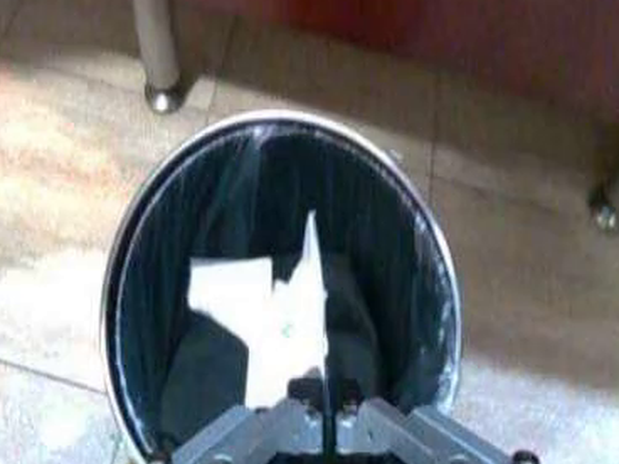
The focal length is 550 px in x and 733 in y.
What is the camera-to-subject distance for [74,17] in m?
0.789

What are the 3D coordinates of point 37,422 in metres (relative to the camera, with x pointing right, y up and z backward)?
(-0.290, -0.152, -0.574)

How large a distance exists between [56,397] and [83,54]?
1.232ft

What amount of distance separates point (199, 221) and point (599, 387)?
1.673 feet

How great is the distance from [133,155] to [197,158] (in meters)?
0.353

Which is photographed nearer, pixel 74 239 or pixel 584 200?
pixel 74 239

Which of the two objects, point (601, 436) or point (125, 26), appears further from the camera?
point (125, 26)

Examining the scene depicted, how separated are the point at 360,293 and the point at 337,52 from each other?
40.3cm

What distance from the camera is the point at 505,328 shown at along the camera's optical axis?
67.8 cm

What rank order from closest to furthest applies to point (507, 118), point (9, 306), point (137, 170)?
point (9, 306) → point (137, 170) → point (507, 118)

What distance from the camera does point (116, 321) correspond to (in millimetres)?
355

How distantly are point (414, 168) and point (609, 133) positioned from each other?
0.310 meters

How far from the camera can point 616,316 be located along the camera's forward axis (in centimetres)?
70.1

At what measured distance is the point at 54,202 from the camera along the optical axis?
0.675 m

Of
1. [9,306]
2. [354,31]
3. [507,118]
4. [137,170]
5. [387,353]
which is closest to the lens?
[387,353]

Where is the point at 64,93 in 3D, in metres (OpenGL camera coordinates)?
(-0.338, 0.144, -0.739)

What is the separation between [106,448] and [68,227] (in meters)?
0.215

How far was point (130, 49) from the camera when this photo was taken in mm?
777

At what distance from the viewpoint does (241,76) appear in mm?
780

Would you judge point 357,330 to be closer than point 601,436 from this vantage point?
Yes

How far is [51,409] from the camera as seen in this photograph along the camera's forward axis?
58.1 centimetres

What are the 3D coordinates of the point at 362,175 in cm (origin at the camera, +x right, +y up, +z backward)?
(4.0, 3.3, -42.2)

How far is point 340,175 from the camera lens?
435mm
